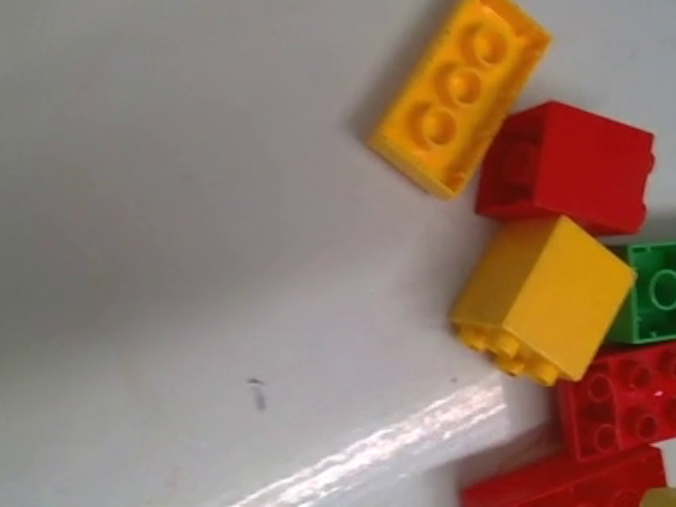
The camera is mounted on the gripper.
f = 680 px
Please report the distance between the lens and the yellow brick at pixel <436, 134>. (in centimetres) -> Around 20.8 centimetres.
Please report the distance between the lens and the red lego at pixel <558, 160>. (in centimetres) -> Around 19.4 centimetres.
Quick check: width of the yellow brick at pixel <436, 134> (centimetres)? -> Around 3.1 centimetres.
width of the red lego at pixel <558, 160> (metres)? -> Around 0.031 metres.
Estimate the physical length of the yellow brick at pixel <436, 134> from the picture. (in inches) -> Around 2.5 inches.
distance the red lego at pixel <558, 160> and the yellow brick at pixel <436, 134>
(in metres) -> Around 0.036 metres.
